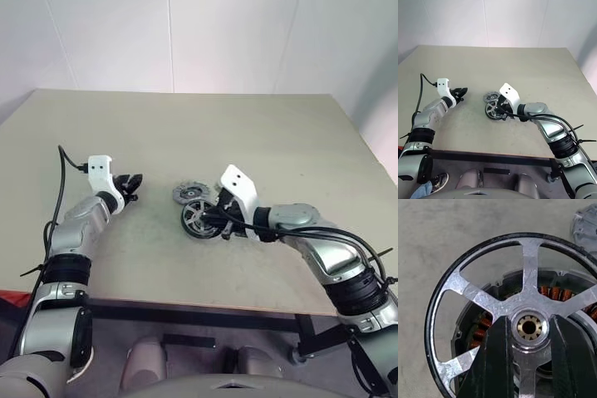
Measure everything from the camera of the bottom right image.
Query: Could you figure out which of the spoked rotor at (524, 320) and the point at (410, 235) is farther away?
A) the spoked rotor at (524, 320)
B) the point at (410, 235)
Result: B
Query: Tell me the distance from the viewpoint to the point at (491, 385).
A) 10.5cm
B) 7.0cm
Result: B
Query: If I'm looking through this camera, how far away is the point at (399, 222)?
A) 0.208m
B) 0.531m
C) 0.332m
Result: A
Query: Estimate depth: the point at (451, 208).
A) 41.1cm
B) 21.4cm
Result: B
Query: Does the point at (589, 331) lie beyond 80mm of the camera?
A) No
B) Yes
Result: B
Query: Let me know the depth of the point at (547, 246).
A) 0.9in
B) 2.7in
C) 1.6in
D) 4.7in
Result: D
